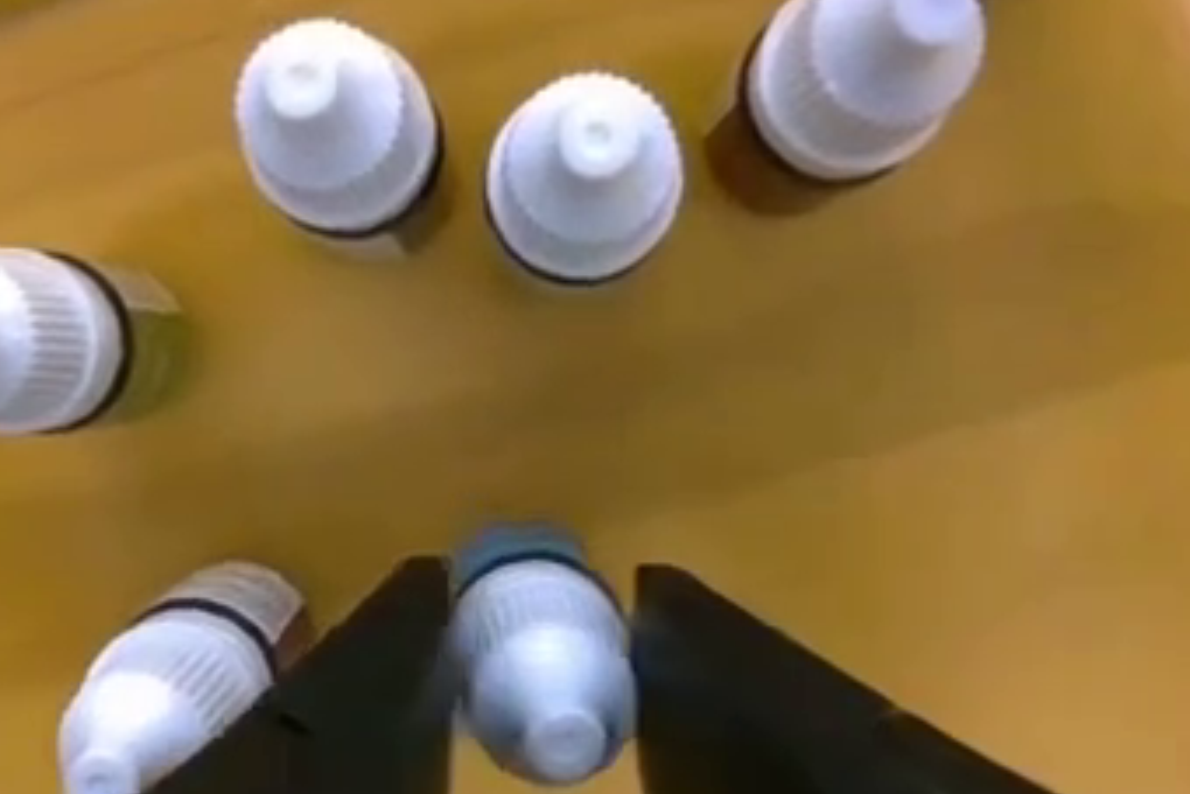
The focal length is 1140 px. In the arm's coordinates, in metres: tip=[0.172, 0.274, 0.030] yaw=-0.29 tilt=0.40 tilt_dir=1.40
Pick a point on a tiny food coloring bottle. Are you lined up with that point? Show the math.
Tiny food coloring bottle: at (547, 659)
Where the gripper would land: (561, 623)
Gap right in the picture ≈ -0.001 m
Gap up in the picture ≈ -0.001 m
Picture right, in the arm's axes = (cos(yaw), sin(yaw)) = (cos(-0.29), sin(-0.29)) = (0.958, -0.286)
Picture up, in the arm's axes = (-sin(yaw), cos(yaw)) = (0.286, 0.958)
Move = gap right · picture right + gap up · picture up = -0.001 · (0.958, -0.286) + (-0.001) · (0.286, 0.958) = (-0.001, -0.001) m
Target = tip + move = (0.172, 0.274) + (-0.001, -0.001) = (0.171, 0.273) m
Length of the move = √((-0.001)² + (-0.001)²) = 0.001 m
Lined up (within 0.02 m)? 0.001 < 0.02, so yes
